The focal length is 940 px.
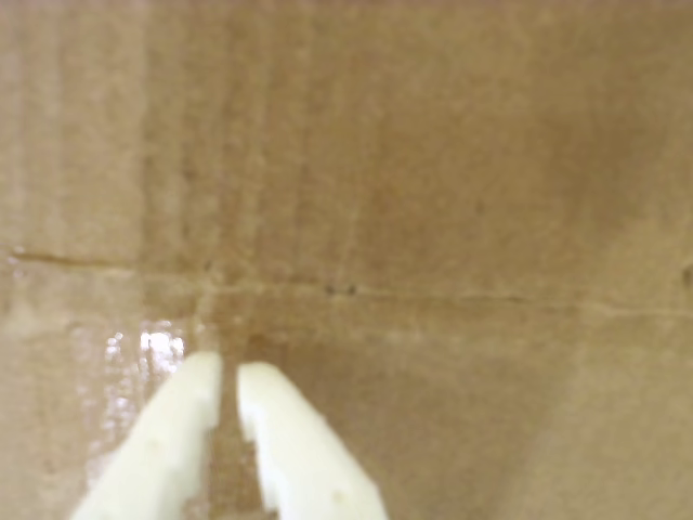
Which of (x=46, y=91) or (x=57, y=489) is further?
(x=57, y=489)

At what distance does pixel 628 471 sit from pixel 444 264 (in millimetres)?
53

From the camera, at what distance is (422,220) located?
115 mm

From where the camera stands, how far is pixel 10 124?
10.4 cm

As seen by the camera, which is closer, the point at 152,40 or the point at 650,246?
the point at 152,40

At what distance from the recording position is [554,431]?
139 millimetres

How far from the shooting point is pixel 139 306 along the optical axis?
0.11 meters

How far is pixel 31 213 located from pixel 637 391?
0.09 m

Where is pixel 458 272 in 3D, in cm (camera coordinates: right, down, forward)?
(1.4, 0.3, 11.8)

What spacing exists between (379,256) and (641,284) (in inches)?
1.47

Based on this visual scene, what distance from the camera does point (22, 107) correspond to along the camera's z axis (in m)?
0.10

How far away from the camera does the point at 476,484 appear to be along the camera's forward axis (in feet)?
0.47

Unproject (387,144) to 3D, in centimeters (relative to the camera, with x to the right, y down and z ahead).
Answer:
(0.5, -1.2, 11.0)

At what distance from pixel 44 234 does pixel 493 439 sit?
2.78 inches

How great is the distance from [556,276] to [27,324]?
0.219 feet

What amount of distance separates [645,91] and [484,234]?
26mm

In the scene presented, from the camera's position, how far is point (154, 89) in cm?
10.2

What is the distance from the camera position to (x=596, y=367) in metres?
0.13

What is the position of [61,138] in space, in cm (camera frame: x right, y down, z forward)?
(-3.2, -1.2, 10.3)

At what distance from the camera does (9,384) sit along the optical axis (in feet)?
0.38
